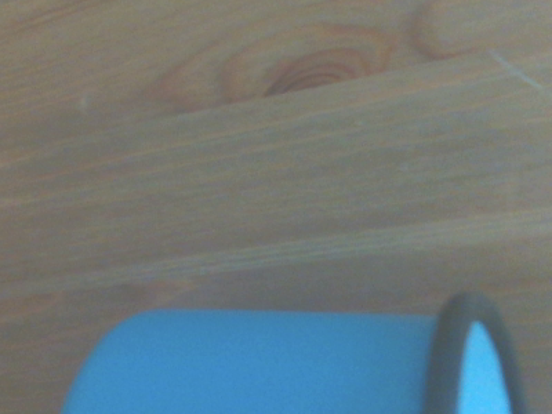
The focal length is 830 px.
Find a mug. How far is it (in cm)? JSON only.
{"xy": [260, 399], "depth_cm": 15.4}
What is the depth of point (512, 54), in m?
0.21
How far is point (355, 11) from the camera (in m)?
0.23
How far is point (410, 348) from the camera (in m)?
0.15
